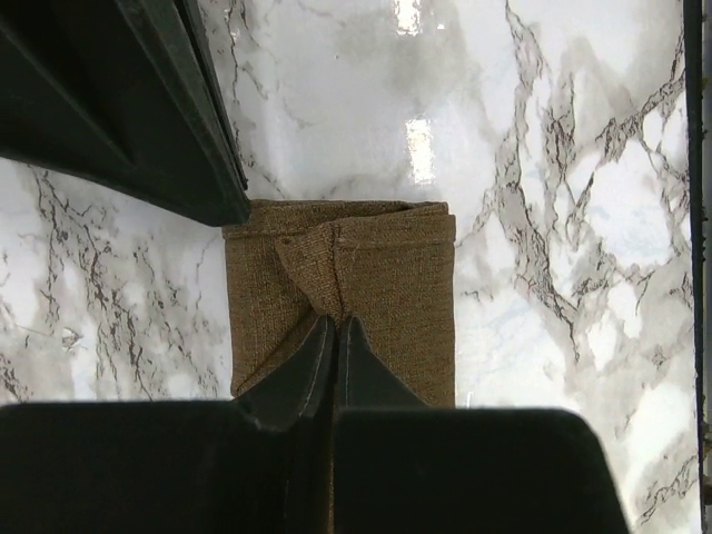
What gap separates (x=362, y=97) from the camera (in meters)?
0.178

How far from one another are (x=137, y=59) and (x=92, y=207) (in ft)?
0.331

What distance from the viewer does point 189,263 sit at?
0.575 feet

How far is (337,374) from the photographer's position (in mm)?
99

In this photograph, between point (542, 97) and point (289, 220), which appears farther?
point (542, 97)

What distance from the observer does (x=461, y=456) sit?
0.032m

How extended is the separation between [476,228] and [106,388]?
0.551 feet

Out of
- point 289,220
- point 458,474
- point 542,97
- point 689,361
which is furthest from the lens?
point 689,361

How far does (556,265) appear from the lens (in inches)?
7.66

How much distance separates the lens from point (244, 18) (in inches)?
6.69

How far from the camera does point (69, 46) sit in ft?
0.280

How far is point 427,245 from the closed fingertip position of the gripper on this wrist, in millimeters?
44

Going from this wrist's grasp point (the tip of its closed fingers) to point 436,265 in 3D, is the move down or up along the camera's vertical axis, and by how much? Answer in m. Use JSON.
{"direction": "up", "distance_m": 0.021}

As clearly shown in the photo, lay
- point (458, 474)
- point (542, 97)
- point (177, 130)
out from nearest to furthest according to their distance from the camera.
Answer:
point (458, 474) → point (177, 130) → point (542, 97)

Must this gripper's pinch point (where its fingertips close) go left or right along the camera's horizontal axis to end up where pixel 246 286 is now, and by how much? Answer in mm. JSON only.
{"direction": "left", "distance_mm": 35}

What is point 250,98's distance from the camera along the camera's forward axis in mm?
173

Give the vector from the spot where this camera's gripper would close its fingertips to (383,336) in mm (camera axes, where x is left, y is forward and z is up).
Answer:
(-15, 10, -5)

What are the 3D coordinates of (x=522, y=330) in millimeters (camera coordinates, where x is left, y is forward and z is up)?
(-73, 195, -26)

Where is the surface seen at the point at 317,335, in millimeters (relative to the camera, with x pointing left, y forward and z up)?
(12, 124, -18)

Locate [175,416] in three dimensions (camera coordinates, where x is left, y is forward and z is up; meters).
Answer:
(0.014, 0.034, -0.011)

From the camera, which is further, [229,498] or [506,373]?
[506,373]

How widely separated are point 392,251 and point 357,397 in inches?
3.13

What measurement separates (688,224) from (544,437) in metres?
0.222

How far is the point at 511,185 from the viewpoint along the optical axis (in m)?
0.189

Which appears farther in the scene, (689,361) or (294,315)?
(689,361)

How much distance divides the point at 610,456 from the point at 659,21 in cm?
20.0
